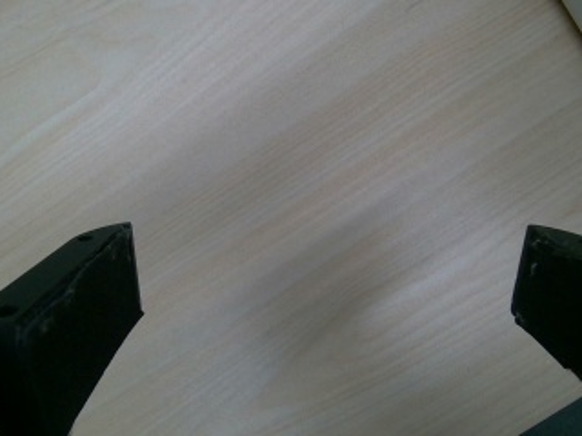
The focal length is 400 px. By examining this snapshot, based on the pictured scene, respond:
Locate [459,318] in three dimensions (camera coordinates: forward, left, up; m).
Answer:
(0.171, -0.073, -0.044)

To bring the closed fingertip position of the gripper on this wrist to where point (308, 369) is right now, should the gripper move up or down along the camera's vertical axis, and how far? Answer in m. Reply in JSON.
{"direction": "down", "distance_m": 0.059}

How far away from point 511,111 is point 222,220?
0.136 meters

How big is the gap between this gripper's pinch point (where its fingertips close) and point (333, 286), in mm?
65

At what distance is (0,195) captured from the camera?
0.595ft

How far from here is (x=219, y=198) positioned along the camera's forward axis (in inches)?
6.95

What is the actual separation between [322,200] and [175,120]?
0.076 metres

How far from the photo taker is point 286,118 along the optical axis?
0.578ft

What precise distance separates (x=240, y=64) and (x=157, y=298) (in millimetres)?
112

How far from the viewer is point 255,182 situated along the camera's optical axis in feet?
0.577

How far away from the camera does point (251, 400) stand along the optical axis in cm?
17.4

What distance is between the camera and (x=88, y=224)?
0.588 ft

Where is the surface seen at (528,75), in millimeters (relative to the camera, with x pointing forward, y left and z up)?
(172, -104, 63)

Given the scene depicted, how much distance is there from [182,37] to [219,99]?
3.3 centimetres

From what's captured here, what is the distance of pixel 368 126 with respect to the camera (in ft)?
0.572

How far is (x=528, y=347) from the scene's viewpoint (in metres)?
0.169

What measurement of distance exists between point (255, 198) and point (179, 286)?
52 millimetres

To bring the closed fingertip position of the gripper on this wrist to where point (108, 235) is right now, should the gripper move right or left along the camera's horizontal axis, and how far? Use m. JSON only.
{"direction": "left", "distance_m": 0.049}

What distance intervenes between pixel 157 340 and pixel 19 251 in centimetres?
7.7

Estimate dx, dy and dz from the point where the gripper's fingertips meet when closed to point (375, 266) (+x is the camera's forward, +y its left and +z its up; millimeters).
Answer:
(59, -28, -14)

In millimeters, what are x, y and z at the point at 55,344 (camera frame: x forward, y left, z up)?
(66, 40, -21)

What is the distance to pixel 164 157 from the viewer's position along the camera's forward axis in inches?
7.01
